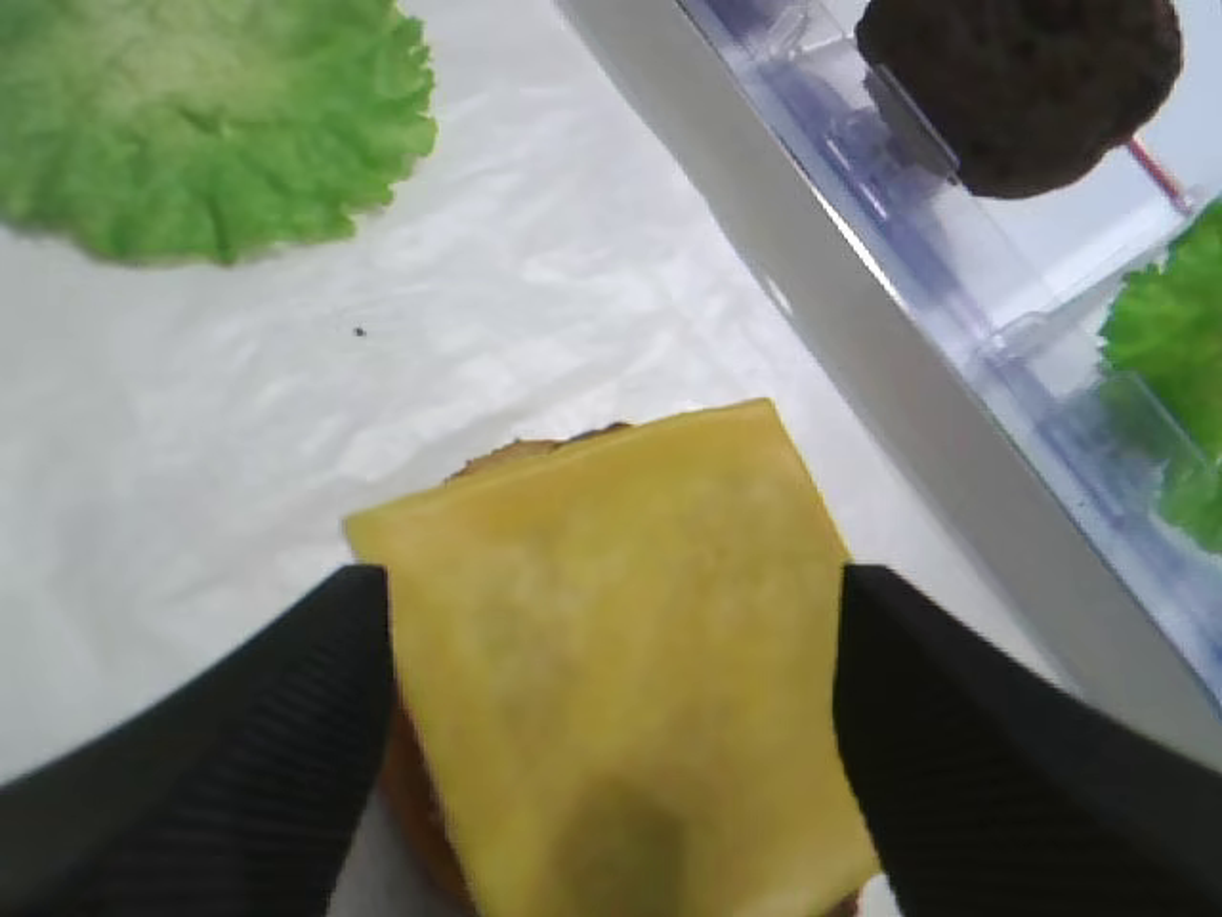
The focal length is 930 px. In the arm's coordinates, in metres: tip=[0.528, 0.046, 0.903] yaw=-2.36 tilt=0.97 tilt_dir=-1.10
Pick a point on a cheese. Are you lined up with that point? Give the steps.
Cheese: at (617, 602)
Spot straight below the gripper: (558, 673)
Gap right in the image ≈ 0.011 m
Gap up in the image ≈ 0.012 m
Image right, in the arm's axes = (cos(yaw), sin(yaw)) = (cos(-2.36), sin(-2.36)) = (-0.710, -0.704)
Image up, in the arm's axes = (-sin(yaw), cos(yaw)) = (0.704, -0.710)
Move = gap right × image right + gap up × image up = 0.011 × (-0.710, -0.704) + 0.012 × (0.704, -0.710) = (0.001, -0.016) m
Goal = tip + move = (0.528, 0.046) + (0.001, -0.016) = (0.529, 0.030) m
Distance to move = √(0.001² + (-0.016)²) = 0.016 m
Lined up (within 0.02 m)? 0.016 < 0.02, so yes
